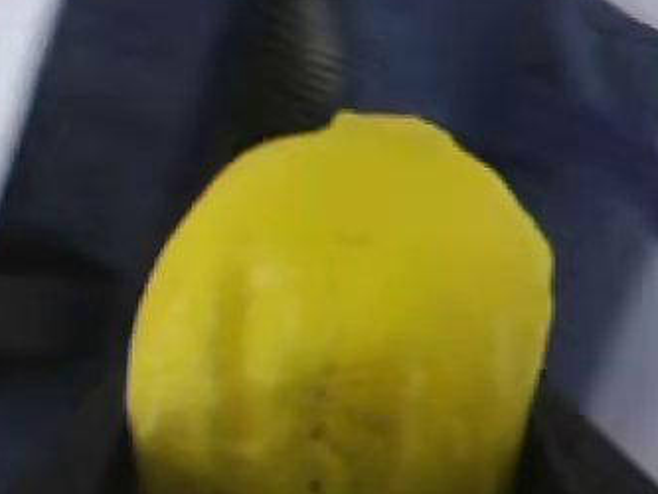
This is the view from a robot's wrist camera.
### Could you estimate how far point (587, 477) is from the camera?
91 mm

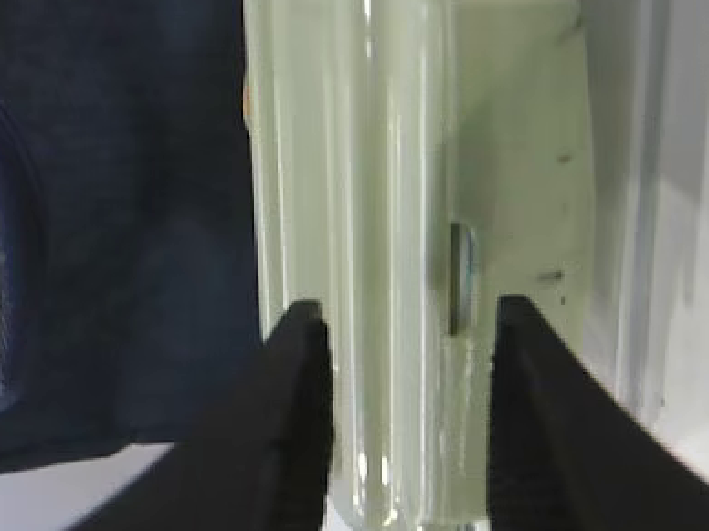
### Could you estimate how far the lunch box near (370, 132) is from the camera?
138 mm

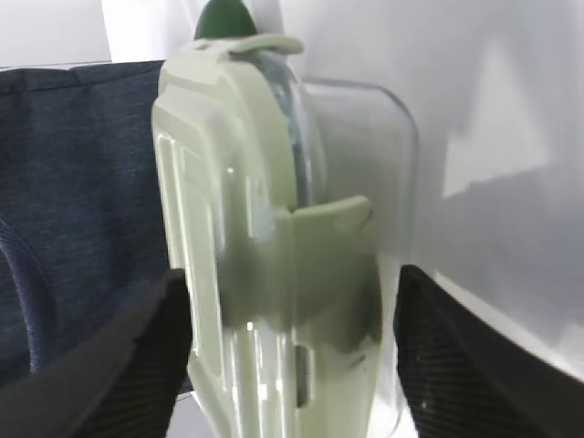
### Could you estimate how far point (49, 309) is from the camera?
223 mm

